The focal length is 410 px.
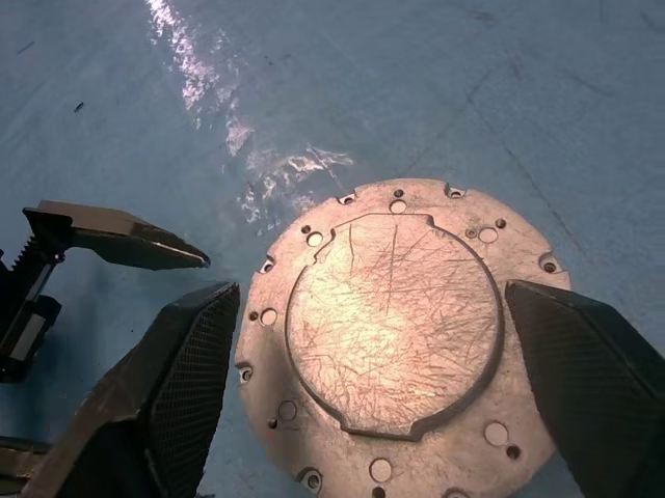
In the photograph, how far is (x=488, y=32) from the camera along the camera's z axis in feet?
0.705

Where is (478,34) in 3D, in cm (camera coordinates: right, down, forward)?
(7.9, -11.4, 21.6)

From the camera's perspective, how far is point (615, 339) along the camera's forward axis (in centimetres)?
6.8

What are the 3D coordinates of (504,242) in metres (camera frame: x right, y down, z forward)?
(0.047, -0.002, 0.110)

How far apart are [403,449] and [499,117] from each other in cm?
15.4

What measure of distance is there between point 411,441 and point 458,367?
0.068 ft

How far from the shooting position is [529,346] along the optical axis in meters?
0.091

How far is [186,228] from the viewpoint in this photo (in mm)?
205

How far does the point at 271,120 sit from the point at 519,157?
12.7 centimetres

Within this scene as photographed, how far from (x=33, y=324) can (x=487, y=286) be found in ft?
0.603

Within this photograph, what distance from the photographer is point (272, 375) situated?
11.8 cm

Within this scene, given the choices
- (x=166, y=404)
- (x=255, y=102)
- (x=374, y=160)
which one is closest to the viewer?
(x=166, y=404)

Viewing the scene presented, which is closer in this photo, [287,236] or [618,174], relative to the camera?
[287,236]

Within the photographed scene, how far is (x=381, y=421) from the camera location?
9.8 cm

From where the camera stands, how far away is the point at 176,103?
0.842ft

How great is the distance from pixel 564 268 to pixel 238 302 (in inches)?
4.59

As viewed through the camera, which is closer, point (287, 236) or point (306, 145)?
point (287, 236)

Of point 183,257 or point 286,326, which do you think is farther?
point 183,257

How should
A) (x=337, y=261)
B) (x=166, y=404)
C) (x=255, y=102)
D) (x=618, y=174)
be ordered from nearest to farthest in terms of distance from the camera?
1. (x=166, y=404)
2. (x=337, y=261)
3. (x=618, y=174)
4. (x=255, y=102)

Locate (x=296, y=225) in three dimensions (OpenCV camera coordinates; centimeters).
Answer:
(-1.0, -0.8, 13.2)

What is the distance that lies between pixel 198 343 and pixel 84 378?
0.149 meters

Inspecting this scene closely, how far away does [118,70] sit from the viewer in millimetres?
297

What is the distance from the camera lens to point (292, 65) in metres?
0.241
